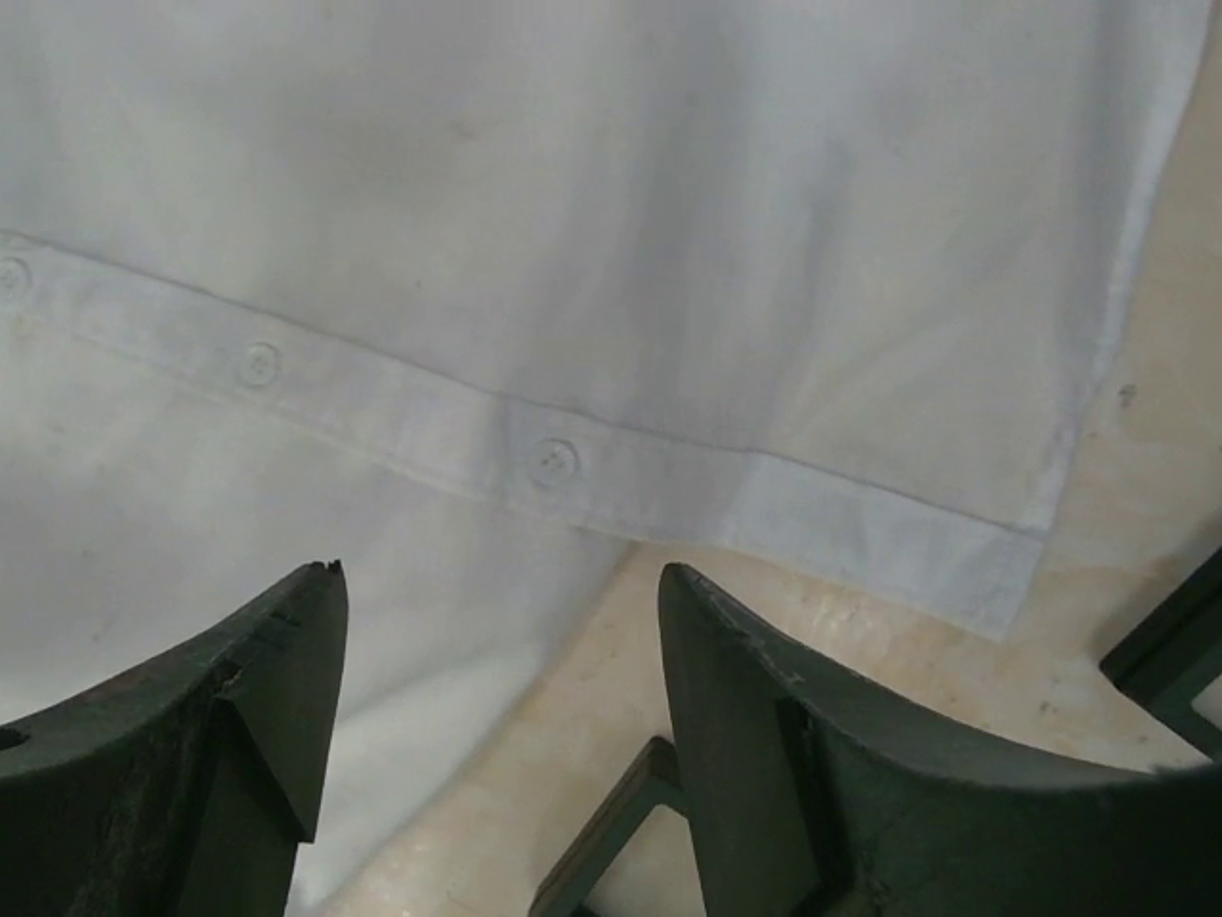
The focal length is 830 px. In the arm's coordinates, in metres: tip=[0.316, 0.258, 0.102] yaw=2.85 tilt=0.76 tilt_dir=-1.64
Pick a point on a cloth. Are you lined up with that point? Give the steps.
Cloth: pixel (447, 291)
Where the gripper would land if it went straight down: (563, 499)
Gap right in the image ≈ -0.033 m
Gap up in the image ≈ 0.057 m
Image right, in the arm's axes = (cos(yaw), sin(yaw)) = (cos(2.85), sin(2.85)) = (-0.958, 0.287)
Image up, in the arm's axes = (-sin(yaw), cos(yaw)) = (-0.287, -0.958)
Move = gap right × image right + gap up × image up = -0.033 × (-0.958, 0.287) + 0.057 × (-0.287, -0.958) = (0.015, -0.064) m
Target = tip + move = (0.316, 0.258) + (0.015, -0.064) = (0.331, 0.194) m
Distance to move = √(0.015² + (-0.064)²) = 0.066 m
Lined up (within 0.02 m)? 0.066 ≥ 0.02, so no
